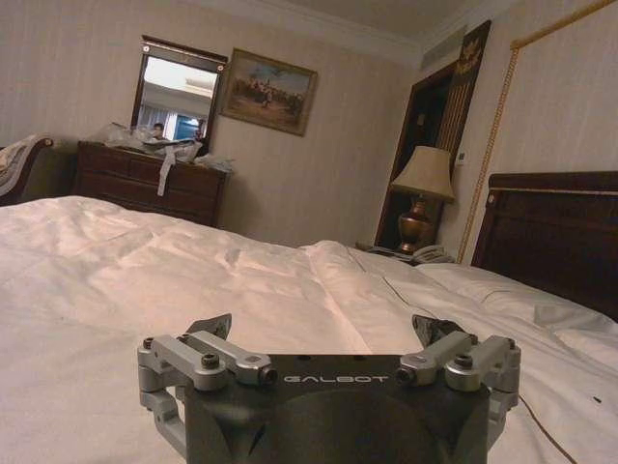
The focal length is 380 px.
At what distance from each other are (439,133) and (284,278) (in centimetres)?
235.7

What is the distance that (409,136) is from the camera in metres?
3.745

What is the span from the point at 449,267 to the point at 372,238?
217.6 cm

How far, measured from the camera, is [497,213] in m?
2.030

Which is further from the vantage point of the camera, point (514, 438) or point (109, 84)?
point (109, 84)

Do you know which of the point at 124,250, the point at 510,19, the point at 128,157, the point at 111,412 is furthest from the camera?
the point at 128,157

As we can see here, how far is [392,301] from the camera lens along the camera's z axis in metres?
0.911

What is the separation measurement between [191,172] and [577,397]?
302.1 cm

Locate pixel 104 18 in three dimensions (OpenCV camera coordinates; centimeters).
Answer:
(-177.8, -192.2, 332.4)

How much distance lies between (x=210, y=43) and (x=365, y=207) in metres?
2.168

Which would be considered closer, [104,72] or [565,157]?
[565,157]

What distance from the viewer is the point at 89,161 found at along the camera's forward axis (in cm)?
301.9

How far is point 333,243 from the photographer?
1.663 metres

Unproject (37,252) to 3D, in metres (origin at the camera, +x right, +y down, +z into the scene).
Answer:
(-0.562, 0.038, 0.786)

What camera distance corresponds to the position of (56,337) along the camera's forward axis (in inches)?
20.84

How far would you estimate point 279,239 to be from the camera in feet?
12.642

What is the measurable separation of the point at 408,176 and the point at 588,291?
51.18 inches

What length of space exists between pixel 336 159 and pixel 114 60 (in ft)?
7.350

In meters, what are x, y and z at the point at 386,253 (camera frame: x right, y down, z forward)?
(0.529, 0.122, 2.439)

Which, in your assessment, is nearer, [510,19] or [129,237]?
[129,237]

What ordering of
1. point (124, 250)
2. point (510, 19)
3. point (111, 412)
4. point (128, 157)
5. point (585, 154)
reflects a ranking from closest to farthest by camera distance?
point (111, 412) → point (124, 250) → point (585, 154) → point (510, 19) → point (128, 157)

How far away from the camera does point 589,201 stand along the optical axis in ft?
4.897

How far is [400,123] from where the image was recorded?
12.658 feet
